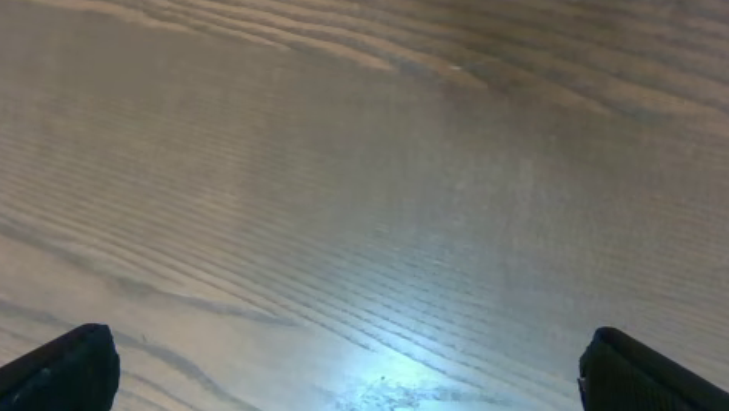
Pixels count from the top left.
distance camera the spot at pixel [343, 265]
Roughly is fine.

34cm

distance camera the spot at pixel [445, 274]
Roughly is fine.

32cm

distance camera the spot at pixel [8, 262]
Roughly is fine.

39cm

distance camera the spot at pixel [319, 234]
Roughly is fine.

34cm

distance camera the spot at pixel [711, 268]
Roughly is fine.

29cm

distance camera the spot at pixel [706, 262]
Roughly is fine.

29cm

